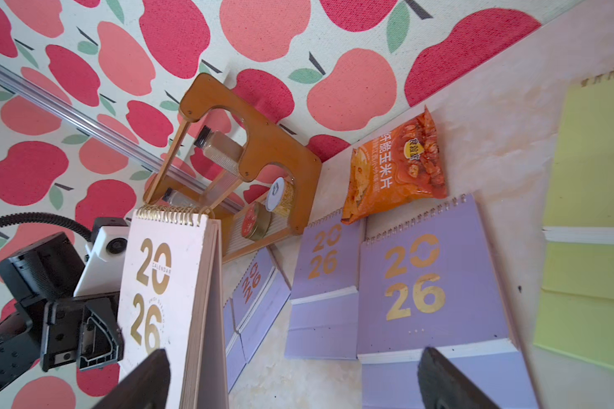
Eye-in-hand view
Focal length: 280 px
Please check if the orange snack packet's width goes beyond 2 inches. (Y/N)
Y
closer one? the peach calendar / the orange snack packet
the peach calendar
